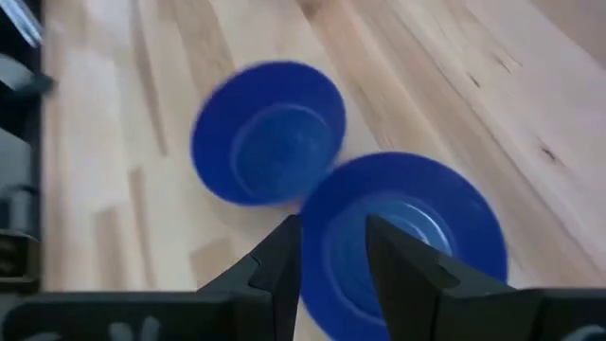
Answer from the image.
> How wide is the blue mini bowl at (x=270, y=128), so I know how far to open the claw? Give it in metres. No need to be exact. Leave out the unit.
0.12
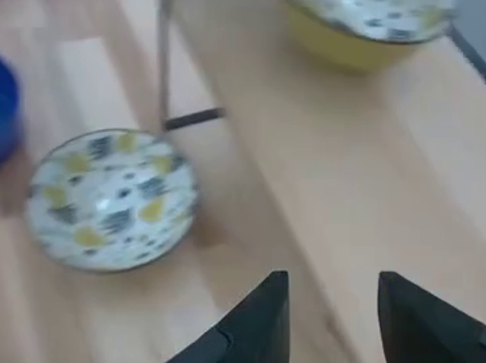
> How wide is the patterned cream-white ceramic bowl at (x=112, y=199), so I know how far to open the claw? Give it in metres. No need to be exact. Leave out the unit.
0.12
